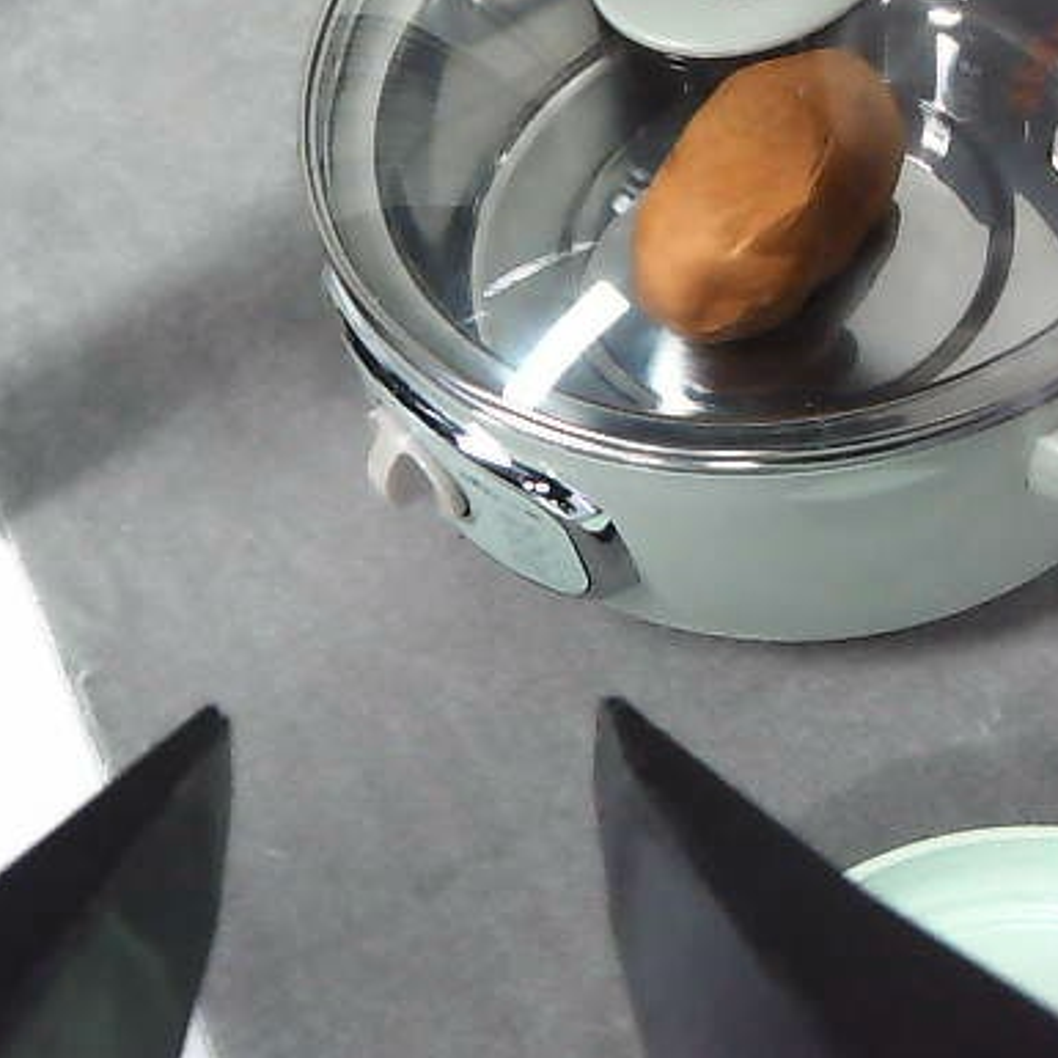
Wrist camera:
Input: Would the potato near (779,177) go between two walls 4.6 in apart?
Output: yes
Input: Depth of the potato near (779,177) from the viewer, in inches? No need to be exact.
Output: 13 in
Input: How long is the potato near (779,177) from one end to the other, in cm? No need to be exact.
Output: 9 cm
